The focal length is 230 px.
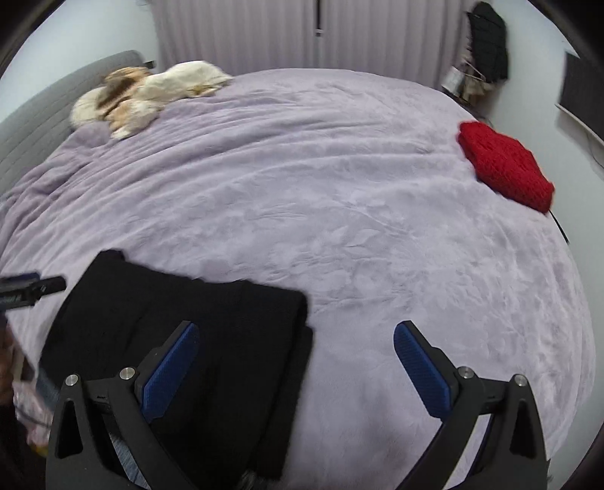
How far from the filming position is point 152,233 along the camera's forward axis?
0.28 metres

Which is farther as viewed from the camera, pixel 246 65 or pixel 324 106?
pixel 246 65

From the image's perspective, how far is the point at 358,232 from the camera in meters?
0.26

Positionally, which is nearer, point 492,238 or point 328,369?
point 328,369

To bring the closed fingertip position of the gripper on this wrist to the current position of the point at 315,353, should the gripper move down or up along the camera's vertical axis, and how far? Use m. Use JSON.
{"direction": "down", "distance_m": 0.045}

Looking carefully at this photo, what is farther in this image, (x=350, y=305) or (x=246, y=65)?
(x=246, y=65)

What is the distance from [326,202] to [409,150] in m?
0.22

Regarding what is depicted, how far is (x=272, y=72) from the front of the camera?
3.361 feet

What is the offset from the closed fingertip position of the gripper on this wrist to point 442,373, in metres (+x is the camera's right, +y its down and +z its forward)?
(0.052, 0.005, -0.066)

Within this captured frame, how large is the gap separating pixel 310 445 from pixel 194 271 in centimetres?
20.6

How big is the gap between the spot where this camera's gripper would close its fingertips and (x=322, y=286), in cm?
9.7

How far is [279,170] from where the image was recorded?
33.2 centimetres

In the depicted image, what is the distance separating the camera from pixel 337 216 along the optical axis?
0.909 feet

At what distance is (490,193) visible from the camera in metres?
0.29

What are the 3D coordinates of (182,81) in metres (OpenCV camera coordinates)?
(-0.449, -0.697, 0.639)

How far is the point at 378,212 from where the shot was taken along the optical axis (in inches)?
10.99

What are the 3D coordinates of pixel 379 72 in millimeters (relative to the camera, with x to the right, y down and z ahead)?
(611, -1354, 1214)

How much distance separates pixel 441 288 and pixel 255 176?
0.29 metres

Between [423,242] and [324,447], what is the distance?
0.789 ft

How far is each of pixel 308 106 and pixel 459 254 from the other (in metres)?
0.56

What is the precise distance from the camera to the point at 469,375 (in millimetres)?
58

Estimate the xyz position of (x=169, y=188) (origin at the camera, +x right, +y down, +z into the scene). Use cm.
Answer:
(-22.1, -12.1, 35.0)

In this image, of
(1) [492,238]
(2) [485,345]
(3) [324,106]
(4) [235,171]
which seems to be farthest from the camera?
(3) [324,106]

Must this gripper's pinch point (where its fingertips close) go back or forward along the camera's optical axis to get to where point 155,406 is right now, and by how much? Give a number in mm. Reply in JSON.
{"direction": "back", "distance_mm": 72}

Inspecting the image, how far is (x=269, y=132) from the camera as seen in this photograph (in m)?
0.43

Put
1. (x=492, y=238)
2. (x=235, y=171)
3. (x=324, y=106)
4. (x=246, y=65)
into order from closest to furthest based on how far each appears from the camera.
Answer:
(x=492, y=238) → (x=235, y=171) → (x=324, y=106) → (x=246, y=65)

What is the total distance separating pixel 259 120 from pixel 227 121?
10.9cm
